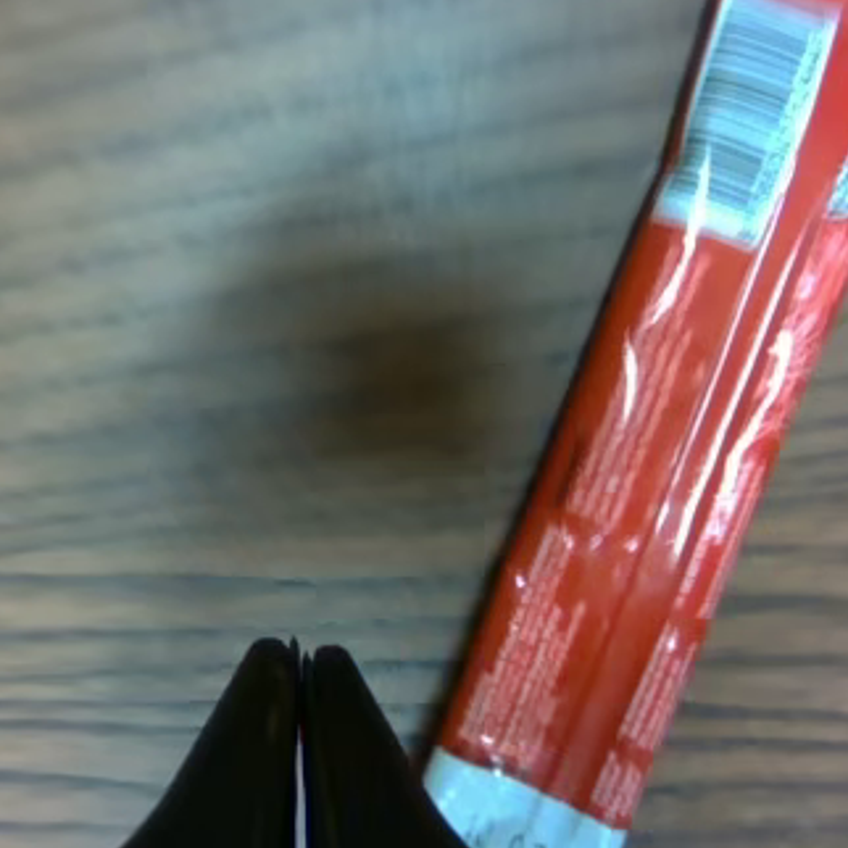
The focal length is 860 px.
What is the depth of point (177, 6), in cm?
12.6
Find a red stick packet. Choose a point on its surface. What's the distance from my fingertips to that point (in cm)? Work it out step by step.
Where the fingertips would meet: at (306, 686), depth ≈ 9.5 cm
Red stick packet: at (838, 32), depth ≈ 11.5 cm
Ahead = object depth − fingertip depth = 11.5 − 9.5 = 2.0 cm
Right of the fingertips ≈ 7.2 cm
Down from the fingertips ≈ -8.1 cm
Total distance = √(ahead² + right² + down²) = √(2.0² + 7.2² + (-8.1)²) = 11.0 cm
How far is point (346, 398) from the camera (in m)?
0.13
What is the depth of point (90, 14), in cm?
12.7
